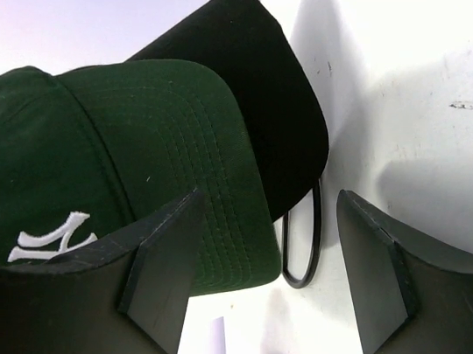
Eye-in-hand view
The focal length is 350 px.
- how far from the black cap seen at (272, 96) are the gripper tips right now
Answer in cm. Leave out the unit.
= 5.6
